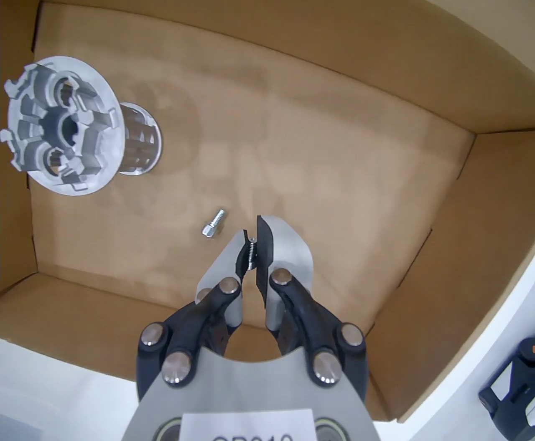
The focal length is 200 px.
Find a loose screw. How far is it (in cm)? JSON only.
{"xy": [213, 223], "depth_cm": 14.7}
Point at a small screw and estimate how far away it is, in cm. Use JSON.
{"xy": [250, 257], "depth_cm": 11.1}
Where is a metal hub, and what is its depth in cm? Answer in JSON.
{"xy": [62, 124], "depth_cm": 8.3}
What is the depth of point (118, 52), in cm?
12.1
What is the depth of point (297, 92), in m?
0.13
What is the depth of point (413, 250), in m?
0.16
